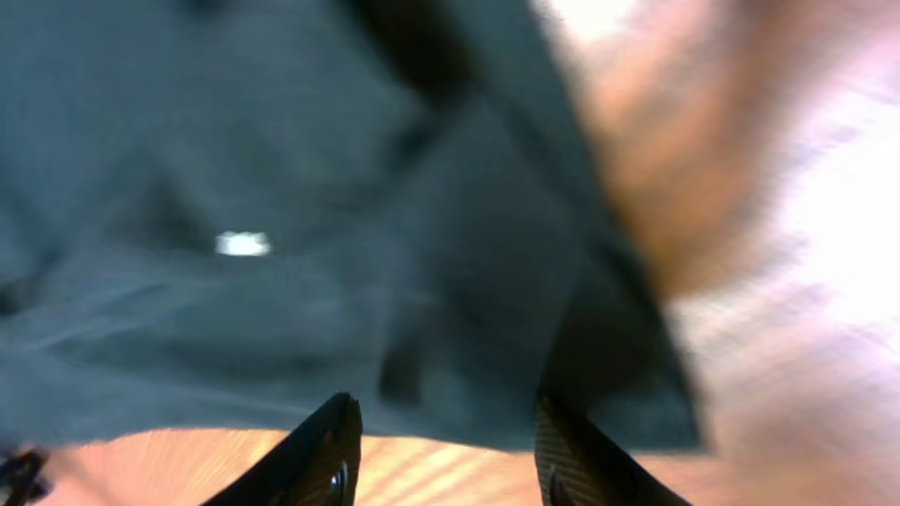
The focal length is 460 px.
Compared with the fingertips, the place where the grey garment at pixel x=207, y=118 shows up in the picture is higher.
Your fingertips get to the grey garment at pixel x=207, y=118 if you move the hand 0.056m to the left, 0.055m up and 0.036m forward.
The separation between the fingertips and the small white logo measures 0.077m.
